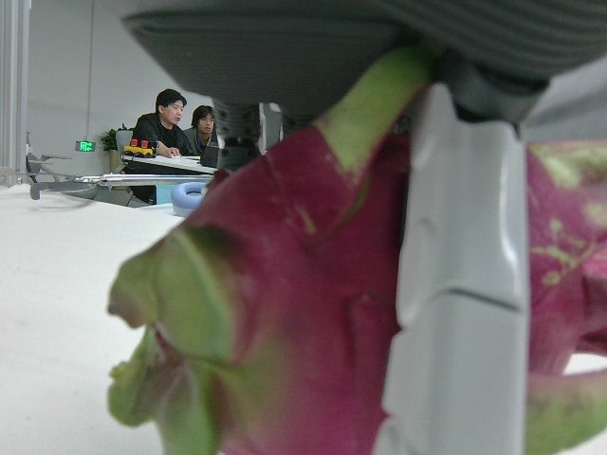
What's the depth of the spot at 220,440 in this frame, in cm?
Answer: Roughly 8.6 cm
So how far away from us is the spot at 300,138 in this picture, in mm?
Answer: Roughly 80 mm
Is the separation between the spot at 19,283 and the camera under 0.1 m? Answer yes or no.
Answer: No
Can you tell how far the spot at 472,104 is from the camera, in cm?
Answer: Roughly 7.2 cm
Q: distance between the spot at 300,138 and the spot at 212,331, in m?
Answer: Roughly 0.038 m
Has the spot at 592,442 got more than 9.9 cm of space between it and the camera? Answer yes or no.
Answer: Yes
